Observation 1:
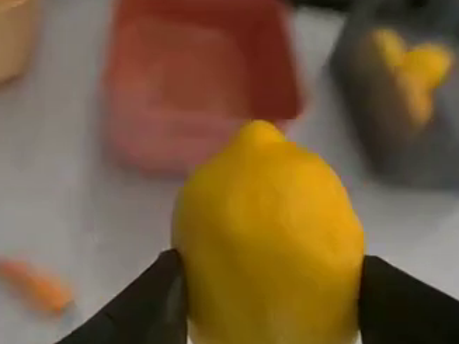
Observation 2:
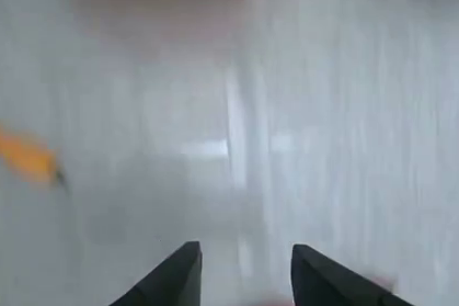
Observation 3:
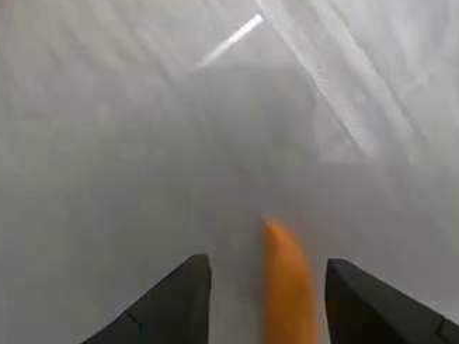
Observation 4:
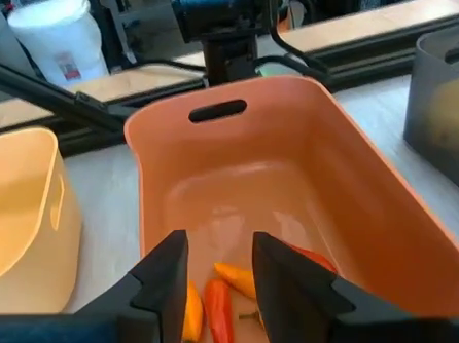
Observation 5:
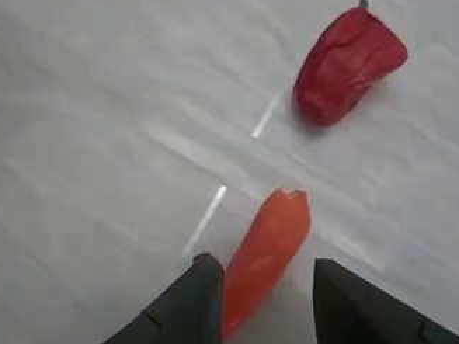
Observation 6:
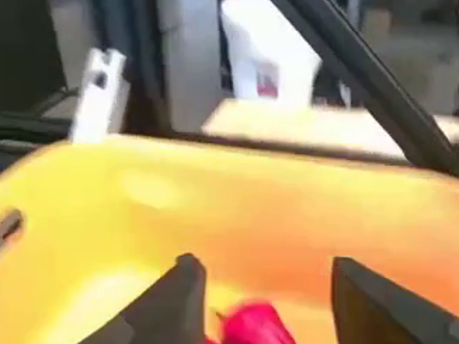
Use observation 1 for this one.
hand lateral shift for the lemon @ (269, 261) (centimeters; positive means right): -0.3
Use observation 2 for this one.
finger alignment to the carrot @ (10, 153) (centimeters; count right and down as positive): (-12.1, -1.0)
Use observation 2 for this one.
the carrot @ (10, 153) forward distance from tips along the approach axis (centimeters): 9.1
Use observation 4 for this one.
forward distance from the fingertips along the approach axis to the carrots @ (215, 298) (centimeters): 7.4
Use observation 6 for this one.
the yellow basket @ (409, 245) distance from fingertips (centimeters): 10.6
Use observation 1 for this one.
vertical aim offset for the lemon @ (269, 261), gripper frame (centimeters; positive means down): -1.3
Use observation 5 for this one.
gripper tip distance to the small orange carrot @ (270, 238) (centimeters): 1.7
